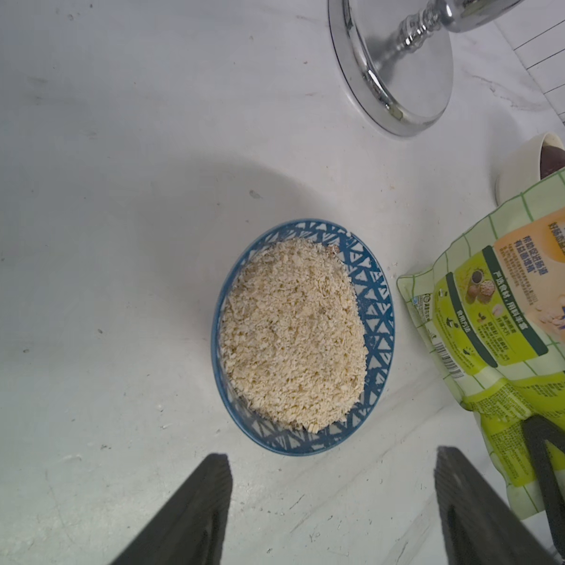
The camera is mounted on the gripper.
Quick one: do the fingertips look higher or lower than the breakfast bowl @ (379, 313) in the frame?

The fingertips are lower in the frame.

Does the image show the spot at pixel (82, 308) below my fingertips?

No.

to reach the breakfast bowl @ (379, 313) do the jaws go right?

Yes

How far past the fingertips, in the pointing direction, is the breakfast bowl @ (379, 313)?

Roughly 12 cm ahead of the tips.

